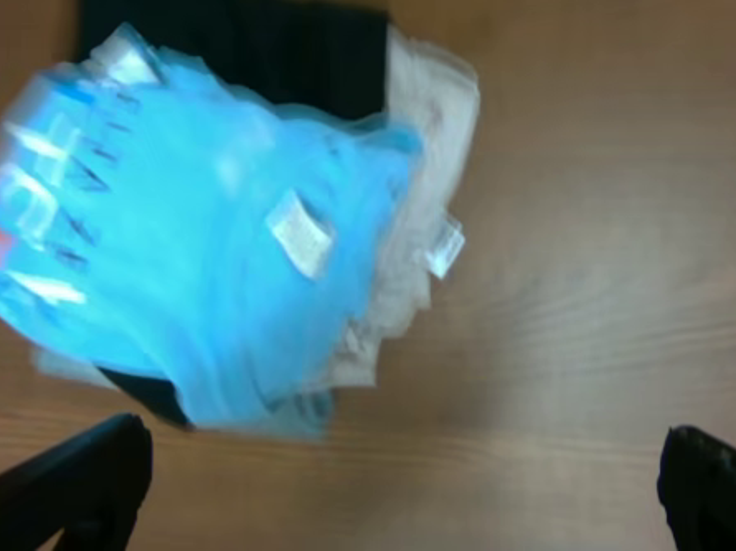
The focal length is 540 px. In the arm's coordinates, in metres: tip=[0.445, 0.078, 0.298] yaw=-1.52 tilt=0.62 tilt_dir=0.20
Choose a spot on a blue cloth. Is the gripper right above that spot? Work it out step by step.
Blue cloth: at (141, 276)
Going straight down, the gripper lands at: (452, 367)
Gap right in the image ≈ -0.157 m
Gap up in the image ≈ 0.051 m
Image right, in the arm's axes = (cos(yaw), sin(yaw)) = (cos(-1.52), sin(-1.52)) = (0.051, -0.999)
Image up, in the arm's axes = (-sin(yaw), cos(yaw)) = (0.999, 0.051)
Move = gap right * image right + gap up * image up = -0.157 * (0.051, -0.999) + 0.051 * (0.999, 0.051) = (0.043, 0.159) m
Goal = tip + move = (0.445, 0.078) + (0.043, 0.159) = (0.488, 0.237) m
Length of the move = sqrt(0.043^2 + 0.159^2) = 0.165 m
Lined up (within 0.02 m)? 0.165 >= 0.02, so no
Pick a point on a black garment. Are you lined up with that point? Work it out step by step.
Black garment: at (292, 48)
Going straight down, the gripper lands at: (452, 367)
Gap right in the image ≈ -0.098 m
Gap up in the image ≈ 0.203 m
Image right, in the arm's axes = (cos(yaw), sin(yaw)) = (cos(-1.52), sin(-1.52)) = (0.051, -0.999)
Image up, in the arm's axes = (-sin(yaw), cos(yaw)) = (0.999, 0.051)
Move = gap right * image right + gap up * image up = -0.098 * (0.051, -0.999) + 0.203 * (0.999, 0.051) = (0.198, 0.108) m
Goal = tip + move = (0.445, 0.078) + (0.198, 0.108) = (0.643, 0.186) m
Length of the move = sqrt(0.198^2 + 0.108^2) = 0.226 m
Lined up (within 0.02 m)? 0.226 >= 0.02, so no
